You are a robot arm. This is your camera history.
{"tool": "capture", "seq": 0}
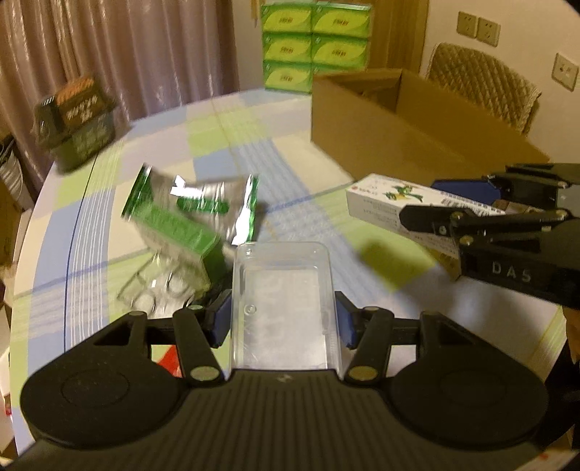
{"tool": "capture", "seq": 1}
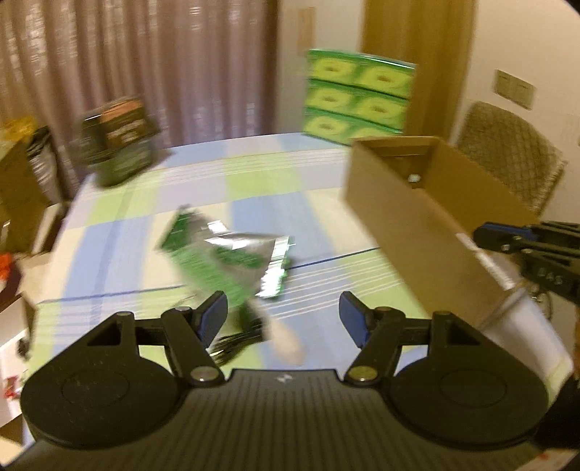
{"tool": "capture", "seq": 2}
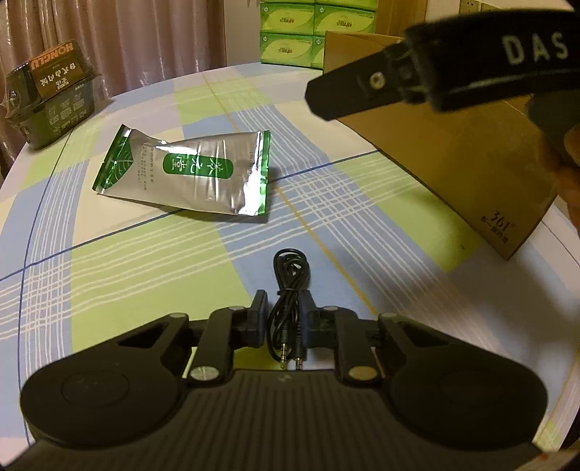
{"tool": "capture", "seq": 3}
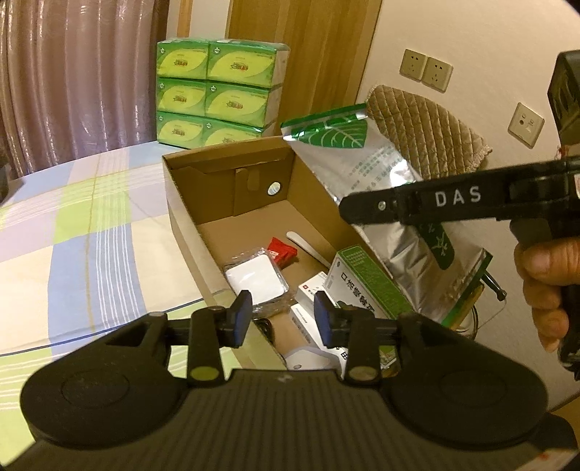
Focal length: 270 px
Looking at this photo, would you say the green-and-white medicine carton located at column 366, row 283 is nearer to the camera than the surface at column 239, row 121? yes
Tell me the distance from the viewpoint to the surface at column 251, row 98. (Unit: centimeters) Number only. 47.1
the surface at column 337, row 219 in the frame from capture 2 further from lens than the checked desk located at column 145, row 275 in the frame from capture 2 yes
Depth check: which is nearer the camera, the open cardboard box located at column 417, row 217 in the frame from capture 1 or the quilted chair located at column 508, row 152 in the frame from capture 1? open cardboard box
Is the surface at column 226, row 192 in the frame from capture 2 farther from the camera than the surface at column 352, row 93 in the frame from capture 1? no
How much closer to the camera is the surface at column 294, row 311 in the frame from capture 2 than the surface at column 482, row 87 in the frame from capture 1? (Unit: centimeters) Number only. 54.2
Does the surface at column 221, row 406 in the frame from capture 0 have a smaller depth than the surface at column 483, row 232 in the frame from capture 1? yes
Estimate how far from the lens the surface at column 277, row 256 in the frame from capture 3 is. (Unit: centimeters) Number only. 35.6
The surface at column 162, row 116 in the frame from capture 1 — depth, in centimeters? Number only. 131.5
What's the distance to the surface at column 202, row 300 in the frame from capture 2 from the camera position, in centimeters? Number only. 18.2
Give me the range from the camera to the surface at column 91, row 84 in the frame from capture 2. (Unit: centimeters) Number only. 37.3
